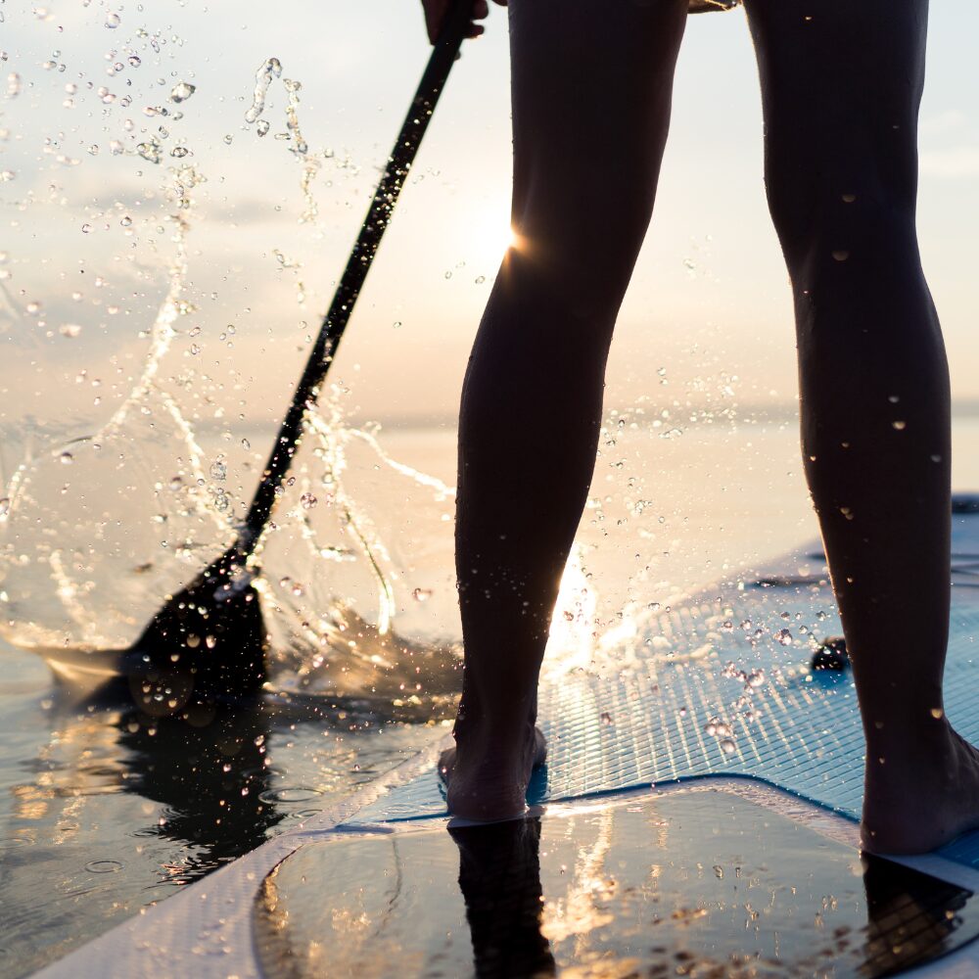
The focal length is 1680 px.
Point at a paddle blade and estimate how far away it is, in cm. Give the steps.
Location: (202, 644)
Edge pixels: (145, 711), (253, 583)
Size in pixels = √((253 - 145)² + (711 - 583)²) = 167 px
True size ≈ 18.0 cm
Depth = focal length · true size / size in pixels = 1680 · 18.0 / 167 = 181.1 cm
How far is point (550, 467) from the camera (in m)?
1.112
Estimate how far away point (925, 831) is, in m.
1.048
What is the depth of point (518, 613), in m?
1.114
